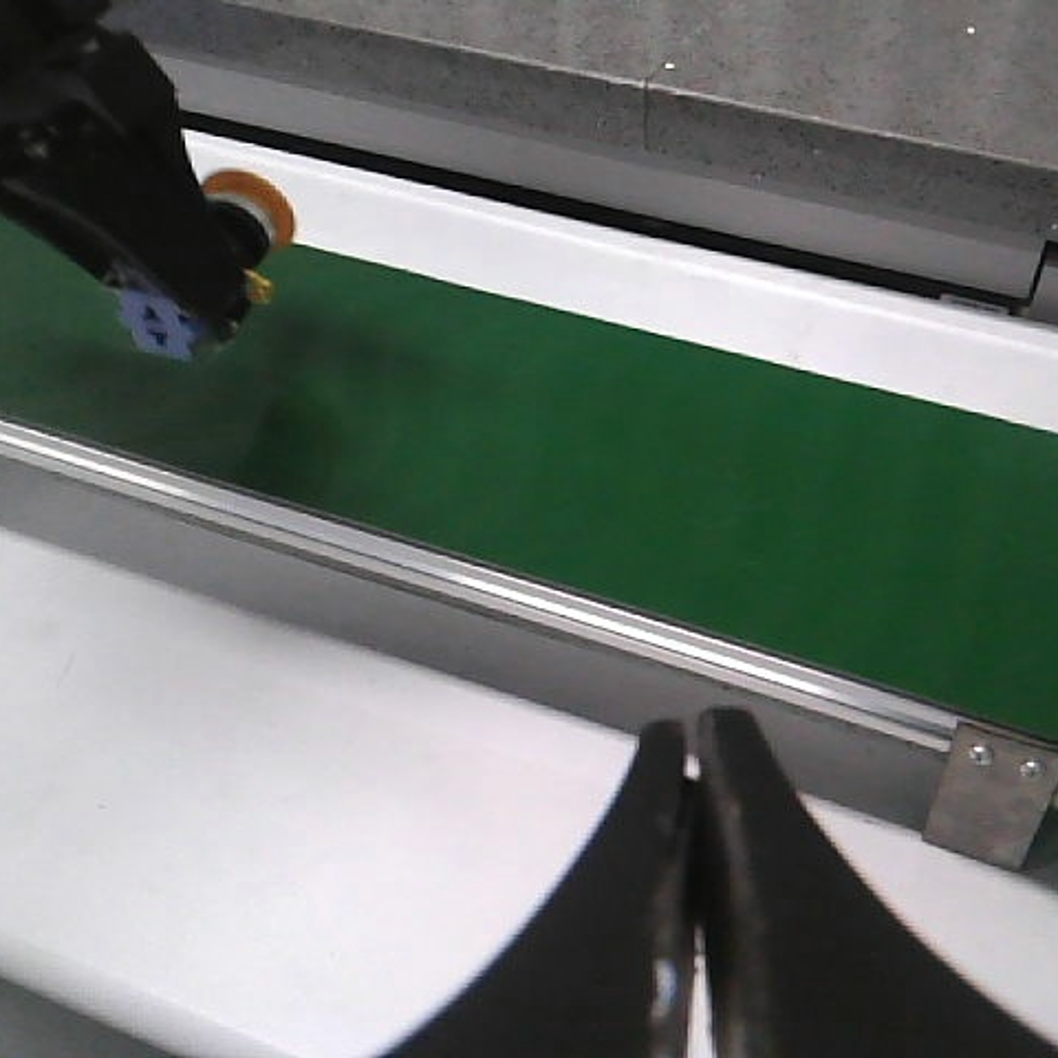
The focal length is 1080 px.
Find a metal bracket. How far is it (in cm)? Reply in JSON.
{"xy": [999, 781], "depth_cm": 34.1}
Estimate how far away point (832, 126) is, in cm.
55.6
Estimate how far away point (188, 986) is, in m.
0.334
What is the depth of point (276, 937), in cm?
34.6
